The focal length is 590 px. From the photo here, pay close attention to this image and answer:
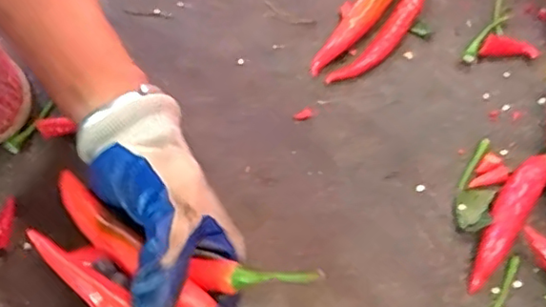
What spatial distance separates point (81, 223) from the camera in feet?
1.076

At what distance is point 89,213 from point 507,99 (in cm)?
31.8

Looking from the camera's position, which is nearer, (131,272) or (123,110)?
(131,272)

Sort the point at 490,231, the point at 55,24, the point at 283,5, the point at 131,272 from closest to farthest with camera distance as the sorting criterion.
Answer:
the point at 131,272
the point at 55,24
the point at 490,231
the point at 283,5

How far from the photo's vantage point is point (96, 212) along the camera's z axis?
0.329 meters

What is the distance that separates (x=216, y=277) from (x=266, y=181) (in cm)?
13.0

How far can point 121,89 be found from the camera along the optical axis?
34.3 centimetres

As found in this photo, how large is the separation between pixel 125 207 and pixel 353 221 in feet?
0.555

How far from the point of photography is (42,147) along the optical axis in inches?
16.97

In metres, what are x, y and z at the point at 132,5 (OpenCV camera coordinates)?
(-0.118, -0.125, 0.494)

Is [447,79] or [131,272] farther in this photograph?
[447,79]

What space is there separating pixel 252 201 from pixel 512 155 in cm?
19.2

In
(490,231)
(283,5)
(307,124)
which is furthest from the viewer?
(283,5)

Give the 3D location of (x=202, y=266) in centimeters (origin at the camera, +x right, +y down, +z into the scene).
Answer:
(-3.8, 6.1, 31.4)

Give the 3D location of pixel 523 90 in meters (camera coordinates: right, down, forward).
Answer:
(0.190, -0.048, 0.457)

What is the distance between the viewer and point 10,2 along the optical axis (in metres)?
0.345

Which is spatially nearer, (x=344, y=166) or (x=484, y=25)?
(x=344, y=166)

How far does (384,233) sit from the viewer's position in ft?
1.366

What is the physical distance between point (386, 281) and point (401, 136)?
11.1cm

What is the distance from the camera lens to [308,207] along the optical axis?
0.418 m

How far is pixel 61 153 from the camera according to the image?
0.430 metres

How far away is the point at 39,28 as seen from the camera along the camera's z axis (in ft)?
1.124

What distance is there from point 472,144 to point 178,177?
0.779ft
